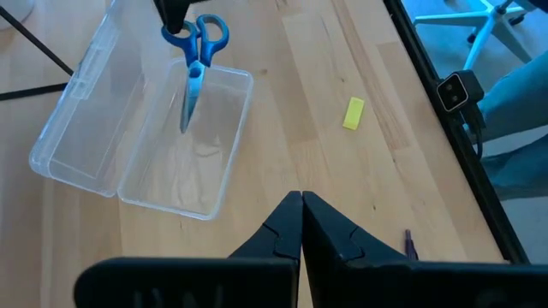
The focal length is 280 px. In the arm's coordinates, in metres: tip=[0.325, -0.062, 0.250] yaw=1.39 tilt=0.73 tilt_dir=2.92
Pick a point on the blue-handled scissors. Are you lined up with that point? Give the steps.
Blue-handled scissors: at (187, 43)
Where the gripper would land if lowered straight down: (278, 248)
Offset right in the image ≈ -0.103 m
Offset up in the image ≈ 0.201 m
Image right, in the arm's axes = (cos(yaw), sin(yaw)) = (cos(1.39), sin(1.39)) = (0.180, 0.984)
Image up, in the arm's axes = (-sin(yaw), cos(yaw)) = (-0.984, 0.180)
Move = offset right × image right + offset up × image up = -0.103 × (0.180, 0.984) + 0.201 × (-0.984, 0.180) = (-0.216, -0.065) m
Target = tip + move = (0.325, -0.062) + (-0.216, -0.065) = (0.109, -0.127) m
Distance to move = √((-0.216)² + (-0.065)²) = 0.226 m
Lined up (within 0.02 m)? 0.226 ≥ 0.02, so no
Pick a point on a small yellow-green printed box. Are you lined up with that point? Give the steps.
Small yellow-green printed box: at (356, 103)
Where the gripper would land if lowered straight down: (278, 248)
Offset right in the image ≈ 0.119 m
Offset up in the image ≈ 0.209 m
Image right, in the arm's axes = (cos(yaw), sin(yaw)) = (cos(1.39), sin(1.39)) = (0.180, 0.984)
Image up, in the arm's axes = (-sin(yaw), cos(yaw)) = (-0.984, 0.180)
Move = offset right × image right + offset up × image up = 0.119 × (0.180, 0.984) + 0.209 × (-0.984, 0.180) = (-0.184, 0.155) m
Target = tip + move = (0.325, -0.062) + (-0.184, 0.155) = (0.141, 0.093) m
Distance to move = √((-0.184)² + 0.155²) = 0.241 m
Lined up (within 0.02 m)? 0.241 ≥ 0.02, so no
